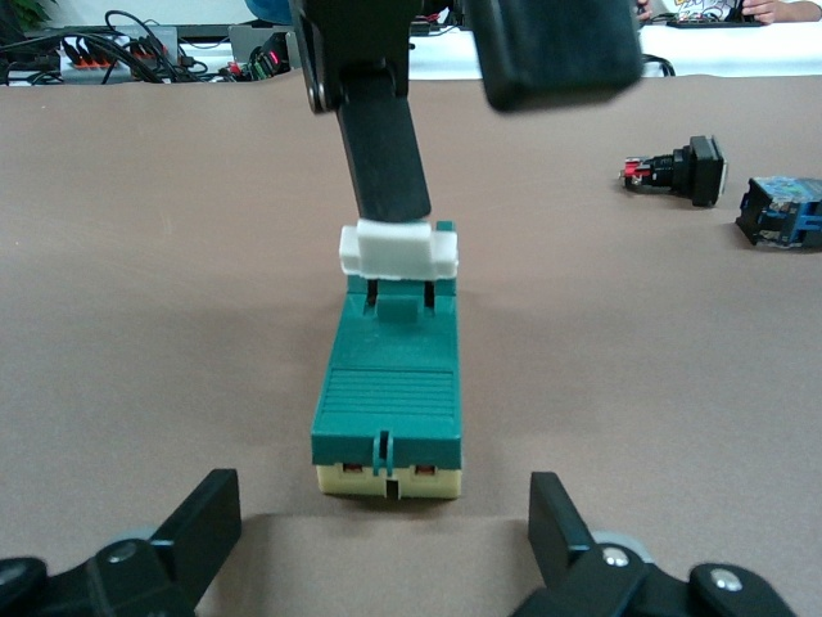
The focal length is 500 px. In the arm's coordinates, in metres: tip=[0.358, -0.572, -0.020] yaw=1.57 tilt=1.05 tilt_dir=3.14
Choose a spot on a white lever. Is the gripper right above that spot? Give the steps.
White lever: at (398, 248)
Where the gripper would land: (383, 502)
Offset right in the image ~ 0.006 m
Offset up in the image ~ 0.053 m
Image right, in the arm's axes = (cos(yaw), sin(yaw)) = (cos(1.57), sin(1.57)) = (0.001, 1.000)
Image up, in the arm's axes = (-sin(yaw), cos(yaw)) = (-1.000, 0.001)
Move = offset right * image right + offset up * image up = 0.006 * (0.001, 1.000) + 0.053 * (-1.000, 0.001) = (-0.053, 0.006) m
Goal = tip + move = (0.358, -0.572) + (-0.053, 0.006) = (0.305, -0.566) m
Distance to move = sqrt((-0.053)**2 + 0.006**2) = 0.053 m
Lined up (within 0.02 m)? 0.053 >= 0.02, so no
